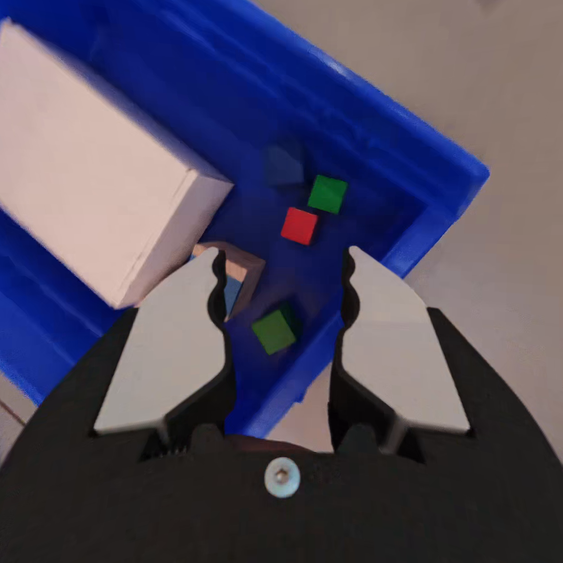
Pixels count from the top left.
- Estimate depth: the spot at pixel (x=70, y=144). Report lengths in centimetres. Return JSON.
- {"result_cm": 18.1}
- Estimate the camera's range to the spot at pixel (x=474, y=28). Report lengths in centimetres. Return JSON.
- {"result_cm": 16.3}
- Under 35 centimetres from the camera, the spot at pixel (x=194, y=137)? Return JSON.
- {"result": true}
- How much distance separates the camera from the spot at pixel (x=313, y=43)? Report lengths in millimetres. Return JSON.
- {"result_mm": 186}
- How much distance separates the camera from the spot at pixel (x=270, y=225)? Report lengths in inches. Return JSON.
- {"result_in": 8.5}
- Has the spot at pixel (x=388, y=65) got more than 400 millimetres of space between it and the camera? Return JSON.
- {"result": false}
